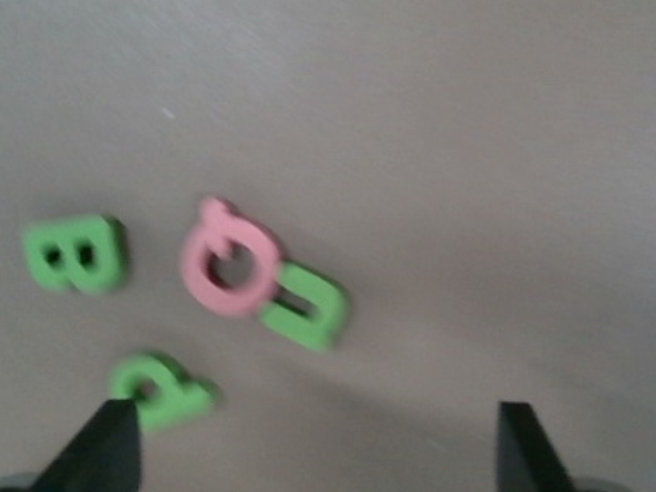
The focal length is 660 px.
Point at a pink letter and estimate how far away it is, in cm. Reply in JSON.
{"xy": [222, 229], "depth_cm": 22.0}
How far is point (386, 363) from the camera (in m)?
0.226
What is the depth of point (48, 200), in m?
0.231
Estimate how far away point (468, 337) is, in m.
0.223
